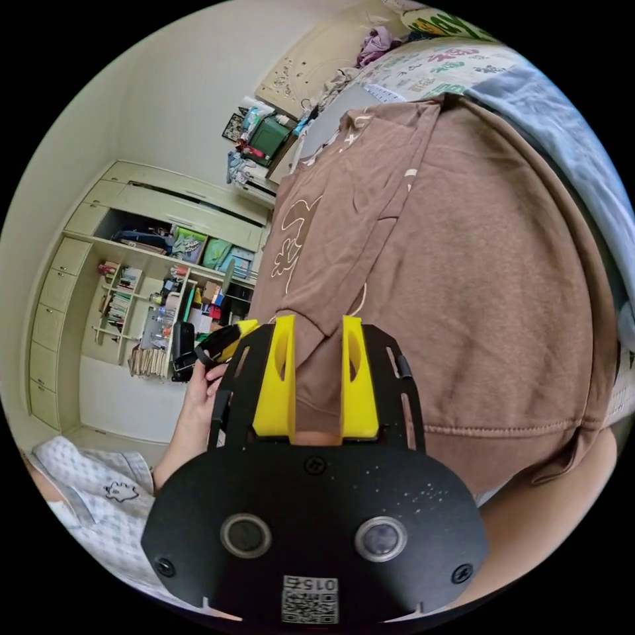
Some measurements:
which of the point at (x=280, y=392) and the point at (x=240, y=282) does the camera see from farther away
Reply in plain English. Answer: It would be the point at (x=240, y=282).
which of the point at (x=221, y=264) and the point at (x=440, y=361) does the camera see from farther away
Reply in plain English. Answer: It would be the point at (x=221, y=264).
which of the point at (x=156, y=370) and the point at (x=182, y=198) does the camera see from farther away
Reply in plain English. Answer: It would be the point at (x=182, y=198).
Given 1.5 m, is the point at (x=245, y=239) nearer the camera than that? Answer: Nope
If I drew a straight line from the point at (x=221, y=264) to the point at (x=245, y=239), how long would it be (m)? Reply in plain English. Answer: Around 0.44 m, point to point.
